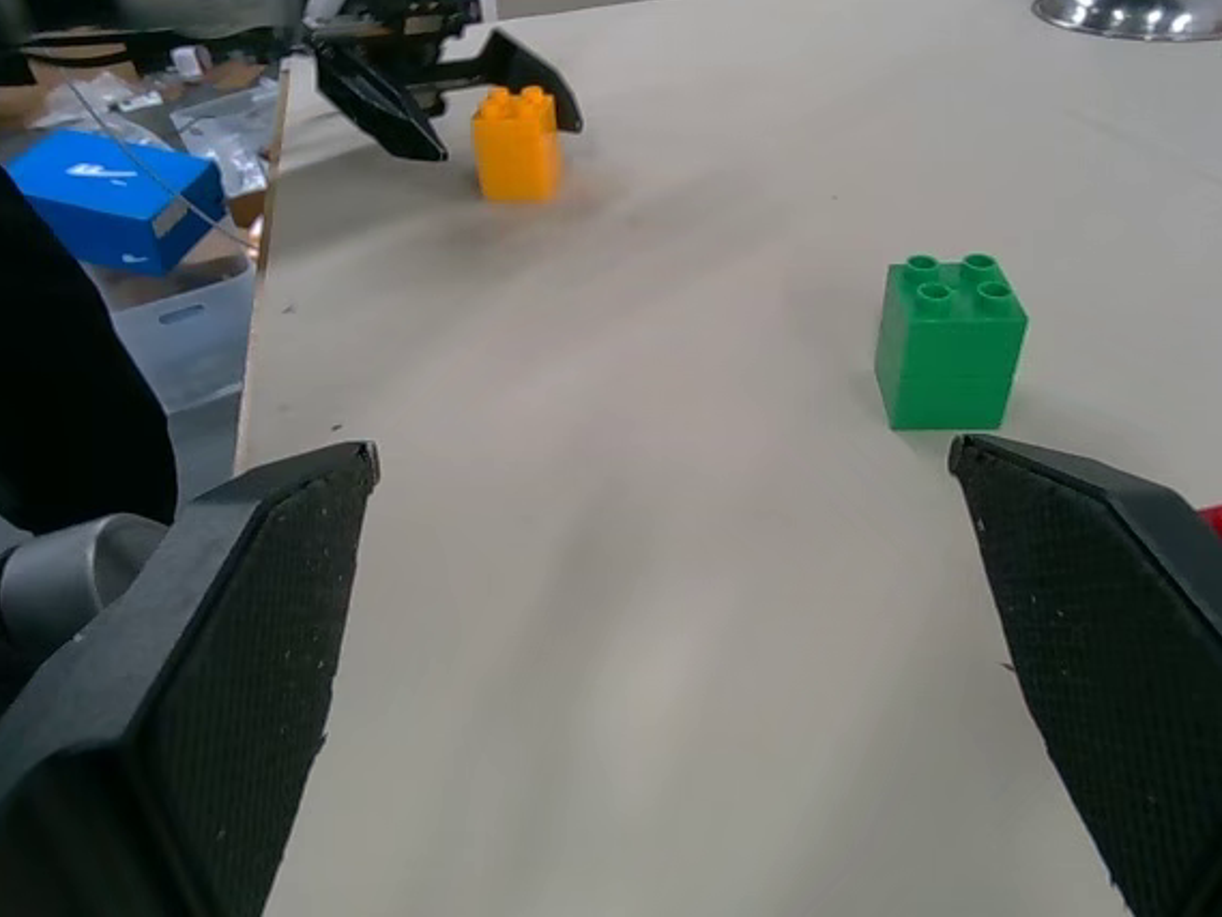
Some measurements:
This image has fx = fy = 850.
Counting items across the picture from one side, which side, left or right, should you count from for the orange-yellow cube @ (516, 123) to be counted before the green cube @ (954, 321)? left
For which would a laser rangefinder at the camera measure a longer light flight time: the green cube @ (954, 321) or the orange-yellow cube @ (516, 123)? the orange-yellow cube
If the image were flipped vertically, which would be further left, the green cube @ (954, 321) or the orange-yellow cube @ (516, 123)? the orange-yellow cube
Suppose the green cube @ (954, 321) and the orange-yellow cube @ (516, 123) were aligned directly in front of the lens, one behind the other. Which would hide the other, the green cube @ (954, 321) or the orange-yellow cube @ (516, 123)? the green cube
